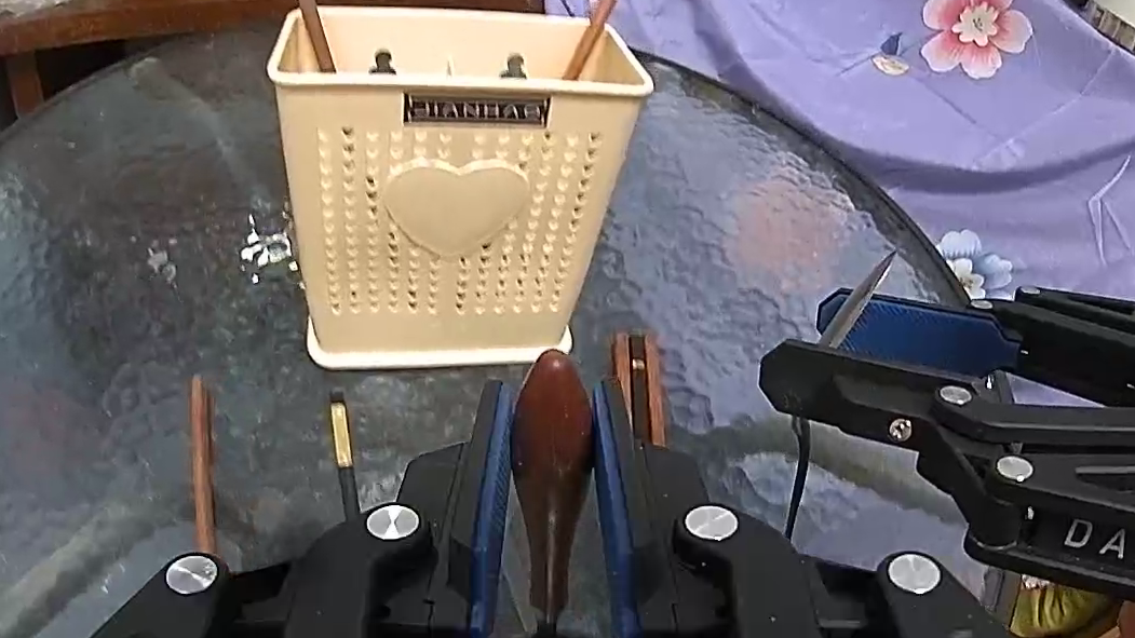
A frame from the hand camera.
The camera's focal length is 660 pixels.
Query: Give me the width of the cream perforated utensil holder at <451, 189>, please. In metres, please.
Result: 0.129 metres
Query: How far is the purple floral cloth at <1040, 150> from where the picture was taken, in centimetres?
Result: 59.5 centimetres
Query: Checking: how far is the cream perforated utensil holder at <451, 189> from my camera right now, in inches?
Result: 9.9 inches
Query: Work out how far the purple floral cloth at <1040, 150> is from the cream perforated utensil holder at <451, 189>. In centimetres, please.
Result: 67.9 centimetres
